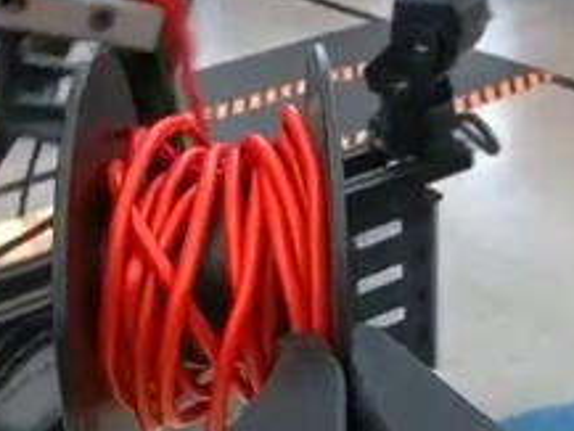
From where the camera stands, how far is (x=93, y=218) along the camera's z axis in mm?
124

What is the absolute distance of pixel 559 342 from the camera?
1760 millimetres

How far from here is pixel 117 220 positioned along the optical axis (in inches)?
4.77

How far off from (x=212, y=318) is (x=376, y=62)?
0.621 metres

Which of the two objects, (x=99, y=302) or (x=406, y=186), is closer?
(x=99, y=302)

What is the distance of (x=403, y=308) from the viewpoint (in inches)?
29.86

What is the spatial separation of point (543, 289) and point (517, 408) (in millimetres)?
414

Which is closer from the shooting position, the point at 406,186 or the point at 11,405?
the point at 11,405

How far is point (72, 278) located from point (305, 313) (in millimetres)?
32

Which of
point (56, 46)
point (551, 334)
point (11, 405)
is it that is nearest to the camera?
point (56, 46)

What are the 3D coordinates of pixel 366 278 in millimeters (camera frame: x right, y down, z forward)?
(66, 54, 725)

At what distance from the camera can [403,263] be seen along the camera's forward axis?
739mm

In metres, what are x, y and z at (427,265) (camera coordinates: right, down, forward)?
(0.122, 0.044, 0.754)

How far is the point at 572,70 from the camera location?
10.094 ft

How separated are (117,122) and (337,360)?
6.0 cm

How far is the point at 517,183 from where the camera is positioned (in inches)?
93.97

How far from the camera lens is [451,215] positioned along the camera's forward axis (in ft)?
7.476
